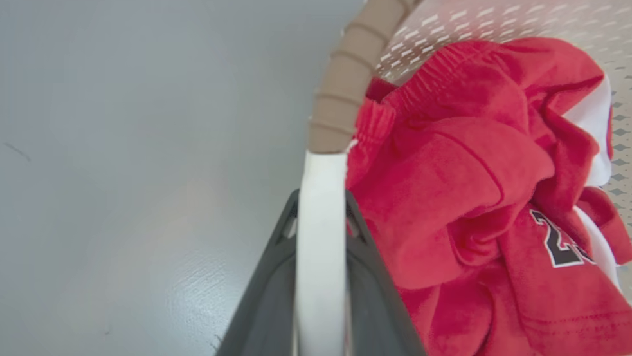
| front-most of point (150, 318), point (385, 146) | point (385, 146) |
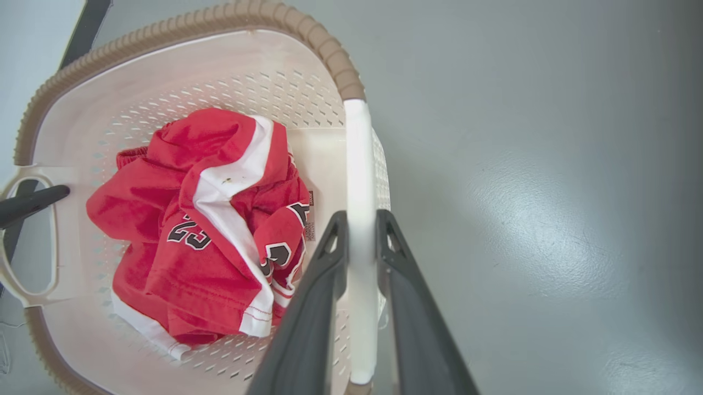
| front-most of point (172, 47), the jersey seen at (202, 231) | point (172, 47) |
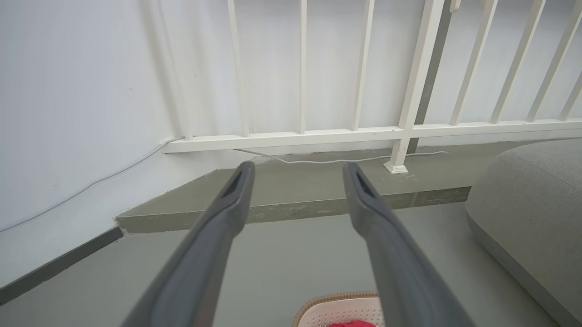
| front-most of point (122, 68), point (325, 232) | point (122, 68) |
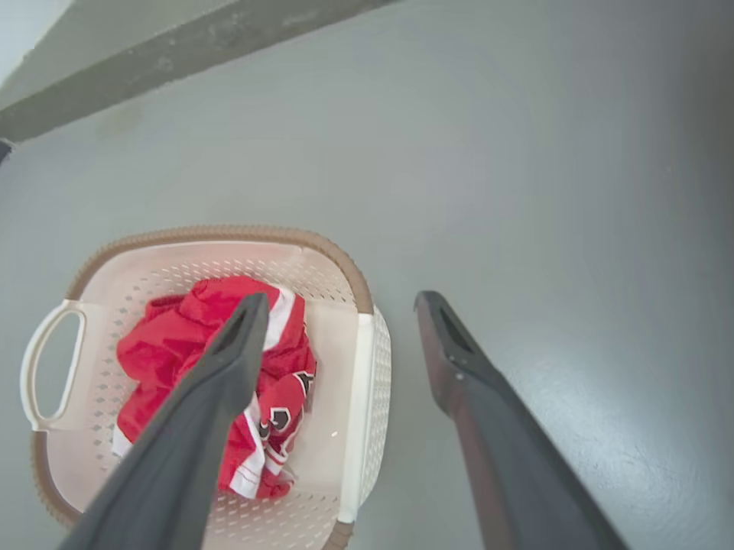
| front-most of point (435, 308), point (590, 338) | point (435, 308) |
